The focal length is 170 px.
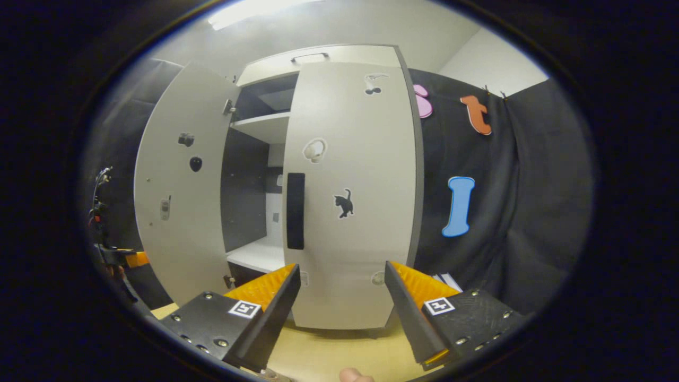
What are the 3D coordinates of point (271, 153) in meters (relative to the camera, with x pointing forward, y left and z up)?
(0.642, 0.288, 0.196)

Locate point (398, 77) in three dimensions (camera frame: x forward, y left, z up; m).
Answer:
(0.308, -0.141, 0.331)

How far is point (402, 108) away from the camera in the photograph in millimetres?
313

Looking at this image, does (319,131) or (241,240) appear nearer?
(319,131)

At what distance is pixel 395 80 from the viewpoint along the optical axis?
309 millimetres

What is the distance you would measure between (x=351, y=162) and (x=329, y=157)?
0.047 metres

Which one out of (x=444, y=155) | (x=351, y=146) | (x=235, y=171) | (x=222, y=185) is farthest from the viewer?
(x=444, y=155)

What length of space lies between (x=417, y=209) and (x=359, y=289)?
0.249 metres

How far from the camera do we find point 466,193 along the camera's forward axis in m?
0.620

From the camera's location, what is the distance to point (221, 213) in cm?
40.3

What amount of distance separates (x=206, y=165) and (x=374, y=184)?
400mm

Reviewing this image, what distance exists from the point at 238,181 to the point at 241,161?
78 millimetres

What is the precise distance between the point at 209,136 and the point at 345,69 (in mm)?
391

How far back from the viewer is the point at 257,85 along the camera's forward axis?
37.7 centimetres

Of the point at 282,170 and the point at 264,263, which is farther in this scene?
the point at 282,170

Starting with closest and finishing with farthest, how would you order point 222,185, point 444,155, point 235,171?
point 222,185, point 235,171, point 444,155

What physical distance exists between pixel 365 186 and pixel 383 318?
415 millimetres

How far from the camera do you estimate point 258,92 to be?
42.3cm

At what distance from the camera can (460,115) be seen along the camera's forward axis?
577 mm

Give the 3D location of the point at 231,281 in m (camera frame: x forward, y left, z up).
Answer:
(0.382, 0.343, -0.308)

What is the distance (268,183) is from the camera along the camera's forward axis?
656 millimetres

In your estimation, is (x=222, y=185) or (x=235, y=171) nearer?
(x=222, y=185)

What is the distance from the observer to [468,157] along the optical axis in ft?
1.958
